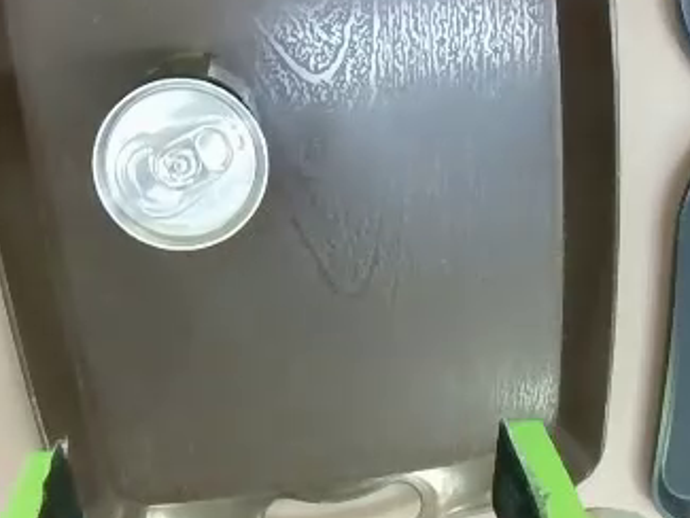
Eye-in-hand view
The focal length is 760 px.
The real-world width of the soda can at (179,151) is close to 0.052 m.
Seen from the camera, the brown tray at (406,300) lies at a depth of 0.369 m.
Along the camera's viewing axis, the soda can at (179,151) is 0.219 m out.
